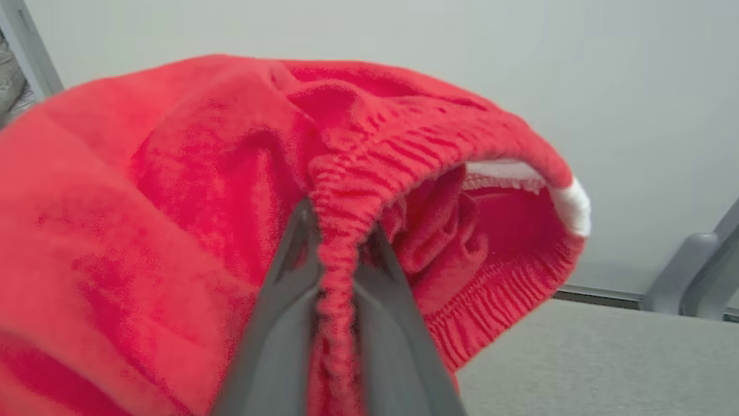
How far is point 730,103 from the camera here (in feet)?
1.727

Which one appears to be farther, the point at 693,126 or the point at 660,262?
the point at 660,262

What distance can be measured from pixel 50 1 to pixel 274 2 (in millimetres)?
335

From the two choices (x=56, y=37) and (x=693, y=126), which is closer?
(x=693, y=126)

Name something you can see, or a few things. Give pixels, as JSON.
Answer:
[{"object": "bright red fleecy garment", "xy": [120, 251]}]

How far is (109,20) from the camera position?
60.9cm

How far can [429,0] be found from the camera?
51.0 centimetres

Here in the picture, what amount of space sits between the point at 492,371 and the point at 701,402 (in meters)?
0.161

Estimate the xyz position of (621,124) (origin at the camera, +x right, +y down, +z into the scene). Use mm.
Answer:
(311, -104, 571)

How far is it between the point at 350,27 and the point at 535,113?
0.256m

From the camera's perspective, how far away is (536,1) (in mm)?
489

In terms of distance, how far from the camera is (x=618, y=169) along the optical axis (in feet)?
2.028

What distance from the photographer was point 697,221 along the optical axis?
0.655 m

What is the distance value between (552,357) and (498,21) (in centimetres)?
35.5

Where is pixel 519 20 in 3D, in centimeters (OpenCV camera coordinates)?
(16.8, -21.1, 50.7)

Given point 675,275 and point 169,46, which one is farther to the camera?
point 675,275

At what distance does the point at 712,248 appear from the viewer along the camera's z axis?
66.7 cm

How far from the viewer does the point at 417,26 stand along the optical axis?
0.533 metres
